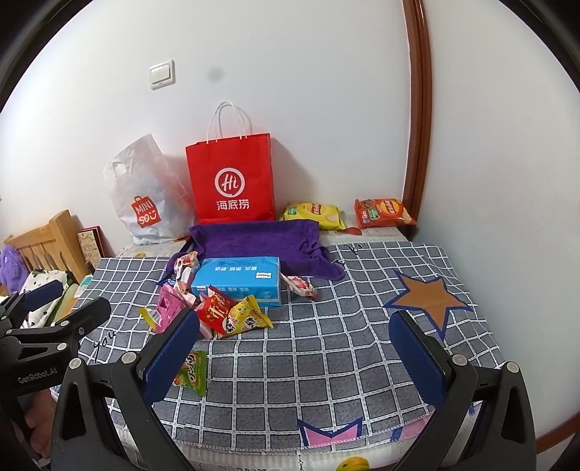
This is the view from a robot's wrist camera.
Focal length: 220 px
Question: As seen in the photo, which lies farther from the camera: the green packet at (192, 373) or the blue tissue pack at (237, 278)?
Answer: blue tissue pack

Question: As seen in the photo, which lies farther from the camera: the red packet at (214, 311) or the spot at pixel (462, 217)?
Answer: spot at pixel (462, 217)

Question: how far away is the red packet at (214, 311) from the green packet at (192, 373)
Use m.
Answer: 0.104

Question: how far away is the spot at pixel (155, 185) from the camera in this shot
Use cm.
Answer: 50.4

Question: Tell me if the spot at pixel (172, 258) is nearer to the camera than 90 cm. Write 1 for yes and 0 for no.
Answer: 1

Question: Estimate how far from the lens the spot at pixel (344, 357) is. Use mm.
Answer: 285

